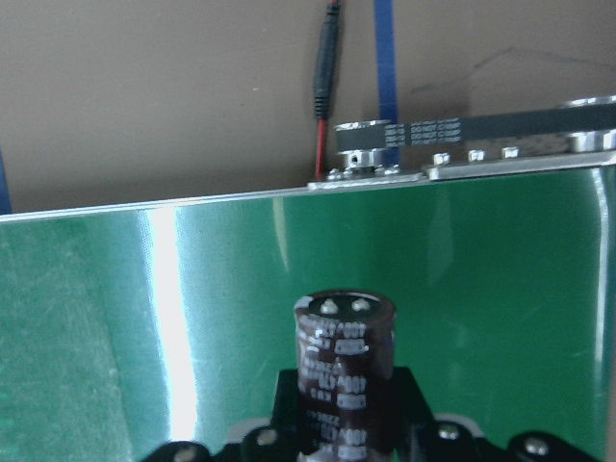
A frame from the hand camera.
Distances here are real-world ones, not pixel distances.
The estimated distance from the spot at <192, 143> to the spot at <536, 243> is 19 cm.
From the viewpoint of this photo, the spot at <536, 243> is 18 cm away.
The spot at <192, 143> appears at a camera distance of 26 cm.
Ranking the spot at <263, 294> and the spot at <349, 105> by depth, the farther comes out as the spot at <349, 105>.
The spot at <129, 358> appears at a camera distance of 21 cm.
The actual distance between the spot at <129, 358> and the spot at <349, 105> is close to 17 cm.
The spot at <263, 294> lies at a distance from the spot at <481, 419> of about 11 cm.
